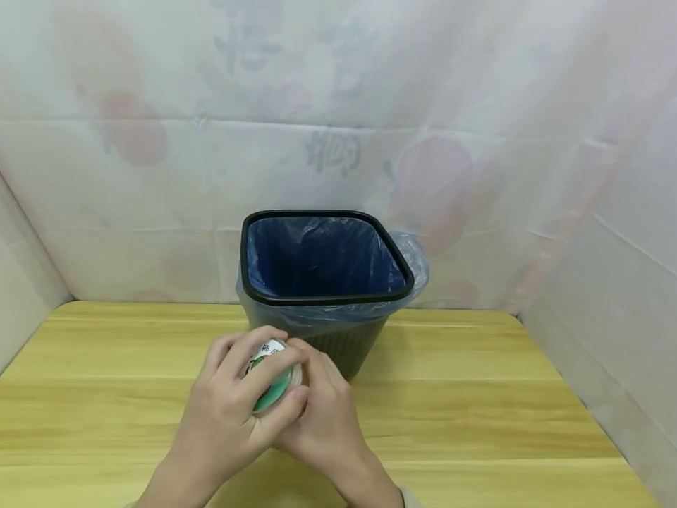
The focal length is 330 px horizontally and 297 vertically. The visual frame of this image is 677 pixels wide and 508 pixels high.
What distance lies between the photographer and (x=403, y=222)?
619 mm

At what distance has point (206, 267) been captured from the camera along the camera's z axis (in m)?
0.637

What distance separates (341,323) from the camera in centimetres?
41.3

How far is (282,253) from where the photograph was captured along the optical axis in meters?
0.575

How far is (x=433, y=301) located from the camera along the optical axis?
77.7cm

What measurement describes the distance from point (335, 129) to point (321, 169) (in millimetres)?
70

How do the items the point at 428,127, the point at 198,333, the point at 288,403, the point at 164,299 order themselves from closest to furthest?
the point at 288,403 → the point at 428,127 → the point at 198,333 → the point at 164,299

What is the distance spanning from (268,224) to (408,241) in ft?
0.749

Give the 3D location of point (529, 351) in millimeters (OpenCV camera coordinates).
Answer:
(394, 226, 731)

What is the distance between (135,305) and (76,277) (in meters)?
0.126

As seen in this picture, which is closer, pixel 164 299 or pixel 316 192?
pixel 316 192

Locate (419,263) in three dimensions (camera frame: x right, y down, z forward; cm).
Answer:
(11.6, 1.5, 49.1)

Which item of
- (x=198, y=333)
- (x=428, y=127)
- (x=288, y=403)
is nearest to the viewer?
(x=288, y=403)

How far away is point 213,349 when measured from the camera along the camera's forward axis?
1.021 ft

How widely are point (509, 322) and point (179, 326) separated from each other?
0.716 metres

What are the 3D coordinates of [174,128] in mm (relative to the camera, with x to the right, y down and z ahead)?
(-235, -201, 450)

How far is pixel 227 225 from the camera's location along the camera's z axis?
0.576m

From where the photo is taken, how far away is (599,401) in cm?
61.1

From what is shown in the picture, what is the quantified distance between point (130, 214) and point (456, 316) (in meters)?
0.715

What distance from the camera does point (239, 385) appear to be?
270mm

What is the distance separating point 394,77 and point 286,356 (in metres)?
0.416

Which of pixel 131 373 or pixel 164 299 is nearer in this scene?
pixel 131 373

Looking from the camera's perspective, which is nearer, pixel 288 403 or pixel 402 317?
pixel 288 403
